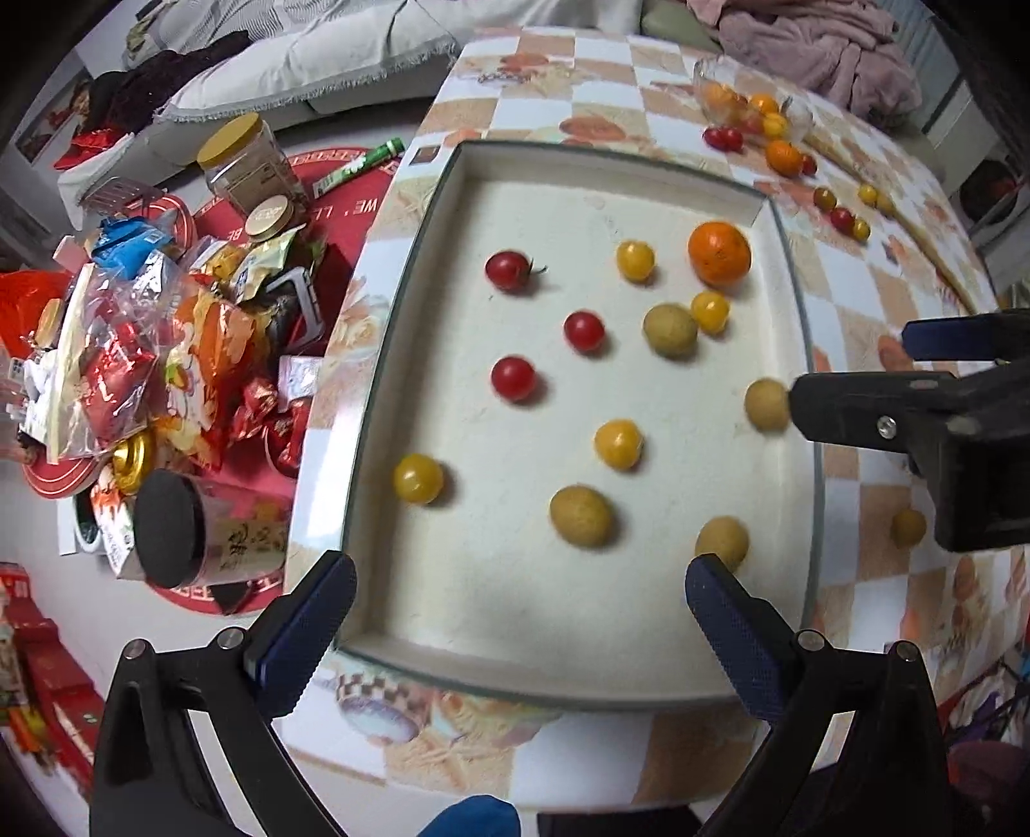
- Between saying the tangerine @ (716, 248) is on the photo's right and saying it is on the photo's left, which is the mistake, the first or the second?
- the second
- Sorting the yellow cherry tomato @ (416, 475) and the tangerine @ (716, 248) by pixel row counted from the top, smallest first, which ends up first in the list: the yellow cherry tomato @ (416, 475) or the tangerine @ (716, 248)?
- the tangerine
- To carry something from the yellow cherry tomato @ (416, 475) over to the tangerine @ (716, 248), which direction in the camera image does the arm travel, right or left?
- right
